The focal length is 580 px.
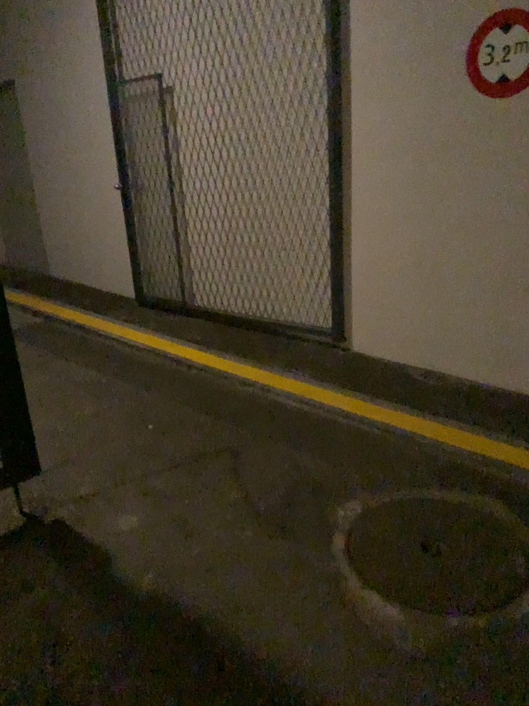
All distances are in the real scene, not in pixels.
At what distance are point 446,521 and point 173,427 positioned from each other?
61.2 inches

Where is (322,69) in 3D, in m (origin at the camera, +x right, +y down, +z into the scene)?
(0.36, -1.70, 3.56)

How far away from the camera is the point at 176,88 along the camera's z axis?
4.52 metres

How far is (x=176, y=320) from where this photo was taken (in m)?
4.98

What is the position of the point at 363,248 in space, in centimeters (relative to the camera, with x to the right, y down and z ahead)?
(65, -62, 372)

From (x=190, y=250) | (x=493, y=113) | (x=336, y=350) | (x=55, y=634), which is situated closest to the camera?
(x=55, y=634)

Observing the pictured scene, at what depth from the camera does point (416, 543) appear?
2.20 meters

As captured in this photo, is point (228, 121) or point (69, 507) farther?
point (228, 121)

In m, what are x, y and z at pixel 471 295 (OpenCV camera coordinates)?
(1.18, -0.29, 3.30)

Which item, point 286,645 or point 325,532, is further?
point 325,532

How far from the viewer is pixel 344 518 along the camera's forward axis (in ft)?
7.77

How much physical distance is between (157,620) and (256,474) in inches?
36.6

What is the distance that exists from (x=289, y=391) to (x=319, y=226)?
1.17 meters

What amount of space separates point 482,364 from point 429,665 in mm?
2012

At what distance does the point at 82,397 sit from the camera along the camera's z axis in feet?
12.1

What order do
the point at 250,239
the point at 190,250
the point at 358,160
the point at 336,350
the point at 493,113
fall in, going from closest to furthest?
the point at 493,113 → the point at 358,160 → the point at 336,350 → the point at 250,239 → the point at 190,250

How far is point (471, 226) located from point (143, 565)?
7.87ft

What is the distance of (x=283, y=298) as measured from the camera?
170 inches

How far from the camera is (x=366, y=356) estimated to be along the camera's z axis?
3891 mm

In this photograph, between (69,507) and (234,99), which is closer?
(69,507)

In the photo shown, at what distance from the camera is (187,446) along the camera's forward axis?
3.01m

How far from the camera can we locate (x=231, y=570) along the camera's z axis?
2.12m

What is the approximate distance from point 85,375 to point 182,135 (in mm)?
2051
